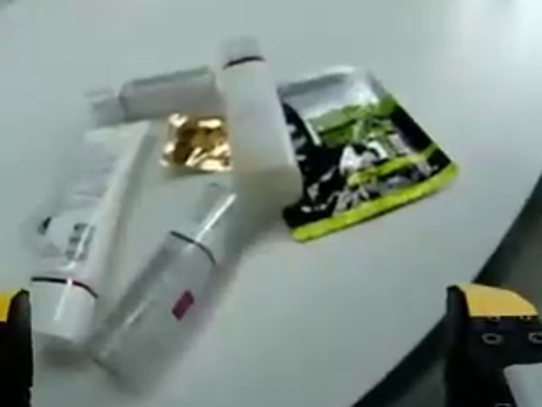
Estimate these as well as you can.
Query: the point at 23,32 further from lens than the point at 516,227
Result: yes
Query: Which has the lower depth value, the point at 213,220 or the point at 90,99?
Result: the point at 213,220
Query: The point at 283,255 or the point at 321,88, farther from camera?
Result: the point at 321,88
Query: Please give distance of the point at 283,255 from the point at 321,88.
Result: 16 cm
